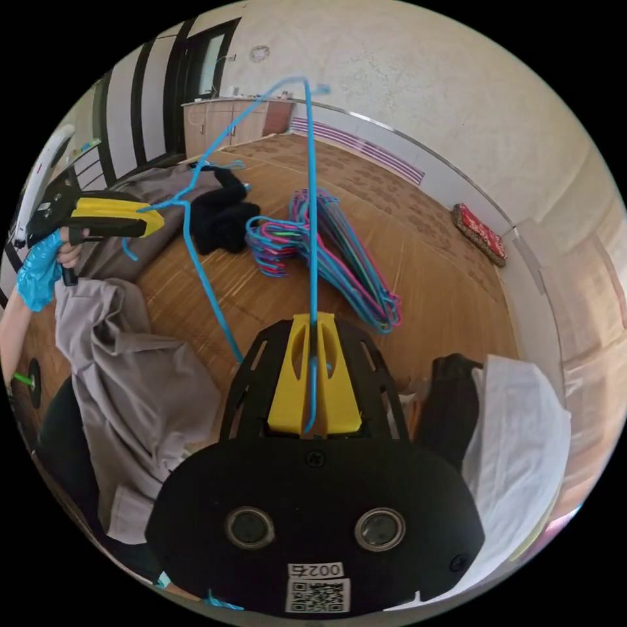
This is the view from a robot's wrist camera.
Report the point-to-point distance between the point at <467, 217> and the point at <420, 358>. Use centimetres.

154.6 centimeters

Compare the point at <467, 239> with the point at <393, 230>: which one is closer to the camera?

the point at <393, 230>

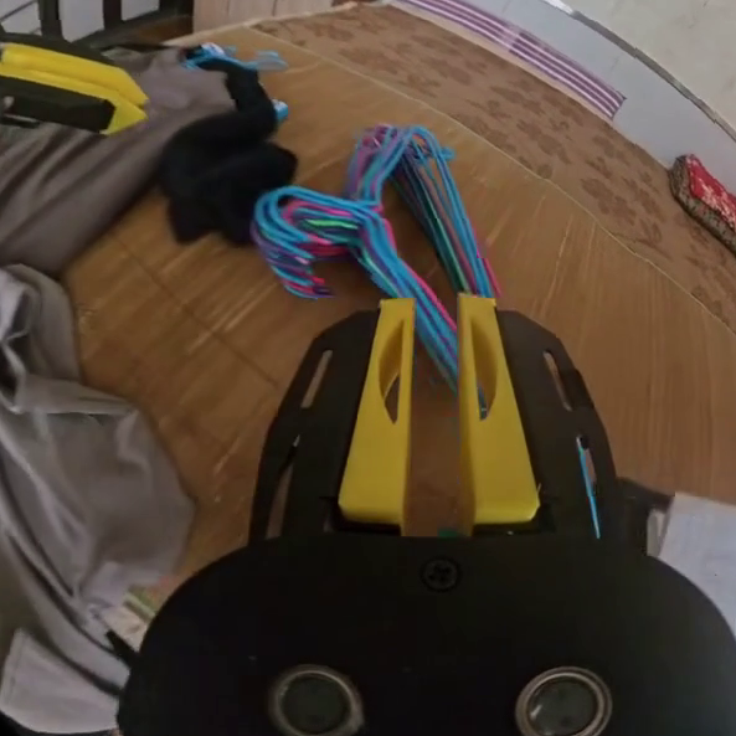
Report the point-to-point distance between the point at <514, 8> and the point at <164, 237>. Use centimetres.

187.2 centimeters

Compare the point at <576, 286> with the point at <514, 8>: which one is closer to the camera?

the point at <576, 286>

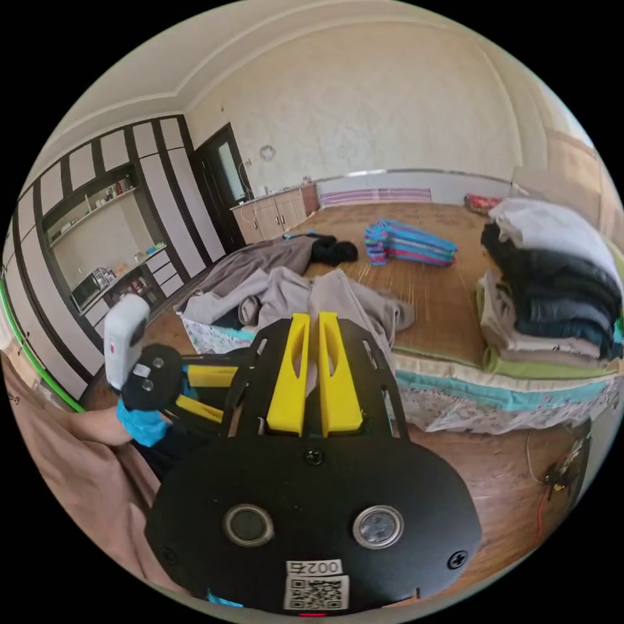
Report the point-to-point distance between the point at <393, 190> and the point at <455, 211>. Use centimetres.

80.2 centimeters

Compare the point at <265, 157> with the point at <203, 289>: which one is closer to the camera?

the point at <203, 289>

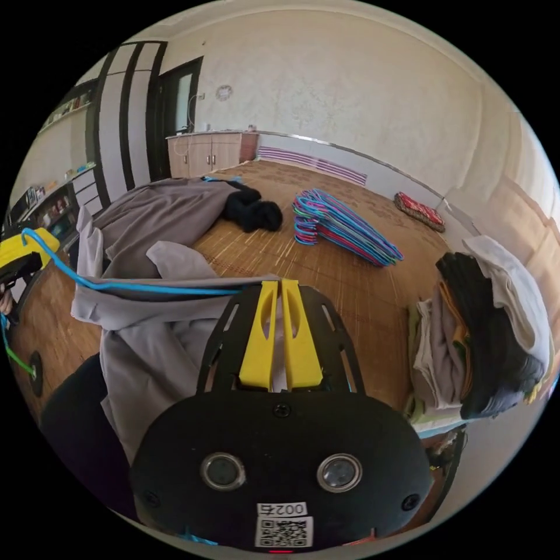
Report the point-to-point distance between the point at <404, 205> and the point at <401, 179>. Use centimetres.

48.2 centimeters

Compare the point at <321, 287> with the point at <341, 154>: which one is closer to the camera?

the point at <321, 287>

